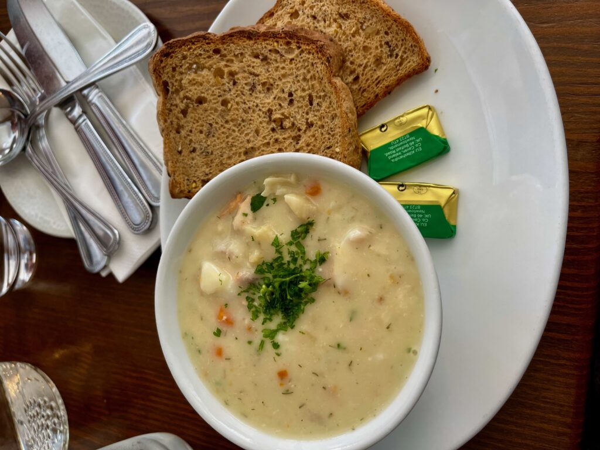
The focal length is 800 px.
- Report the depth value at the slice of brown bread at (250, 101).
- I'd say 16.6 inches.
- Which one's nearer, the green foil butter wrapper at (404, 142) or the point at (28, 293)?
- Pretty sure it's the green foil butter wrapper at (404, 142).
- depth from camera for the chopped parsley garnish at (285, 283)
- Its depth is about 14.2 inches.
- What's the range from the camera to the point at (579, 379)?
- It's roughly 15.8 inches from the lens.
- Please tell me the depth of the point at (158, 364) as seen from the camera.
- The point at (158, 364) sits about 18.4 inches away.
- depth from camera for the point at (38, 372)
- It's about 19.2 inches away.
